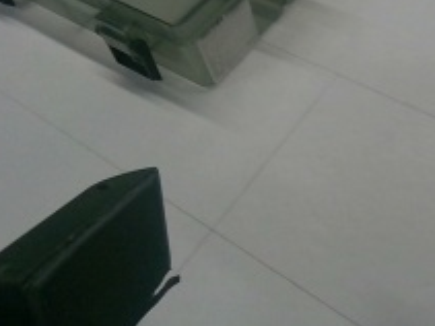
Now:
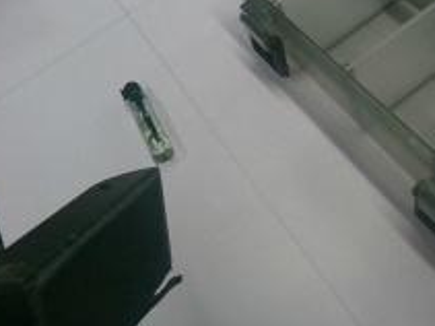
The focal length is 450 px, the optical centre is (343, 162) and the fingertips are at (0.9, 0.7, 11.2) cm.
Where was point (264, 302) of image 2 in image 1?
[5, 154]
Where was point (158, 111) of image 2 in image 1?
out of view
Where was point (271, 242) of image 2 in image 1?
[8, 116]
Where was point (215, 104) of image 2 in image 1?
out of view
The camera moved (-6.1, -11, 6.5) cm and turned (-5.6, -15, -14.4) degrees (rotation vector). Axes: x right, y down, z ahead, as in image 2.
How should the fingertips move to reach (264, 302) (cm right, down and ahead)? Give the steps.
Match in image 1: (5, 154)
Lens distortion: small
Without the rotation = (5, 154) rotated by (5.6, 15, 14.4) degrees = (173, 54)
Shift in y = 54 − 302 = -248 px
Pixels from centre = 54 − 162 = -108 px
Depth = (focal length × move down − pixels from centre × move ahead) ÷ shift = (450 × (-11) − (-108) × 6.5) ÷ (-248) = (-4950 − (-702)) ÷ (-248) = -4248 ÷ (-248) = 17.1 cm
Right of the camera = (x − centre x) × depth ÷ focal length = (264 − 343) × 17.1 ÷ 450 = -3.0 cm
Down from the camera = (y − centre y) × depth ÷ focal length = (302 − 162) × 17.1 ÷ 450 = 5.3 cm
From the fingertips = (right, down, depth) − fingertips = (-3.0, 5.3, 17.1) − (0.9, 0.7, 11.2) = (-3.9, 4.6, 5.9) cm
Between the fingers? no
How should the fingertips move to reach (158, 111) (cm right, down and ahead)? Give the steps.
Match in image 1: out of view, so can't triangulate
Estimated depth ≈ 22.4 cm
Right of the camera = (x − centre x) × depth ÷ focal length = (158 − 343) × 22.4 ÷ 450 = -9.2 cm
Down from the camera = (y − centre y) × depth ÷ focal length = (111 − 162) × 22.4 ÷ 450 = -2.5 cm
From the fingertips = (right, down, depth) − fingertips = (-9.2, -2.5, 22.4) − (0.9, 0.7, 11.2) = (-10.1, -3.2, 11.2) cm
Between the fingers? no
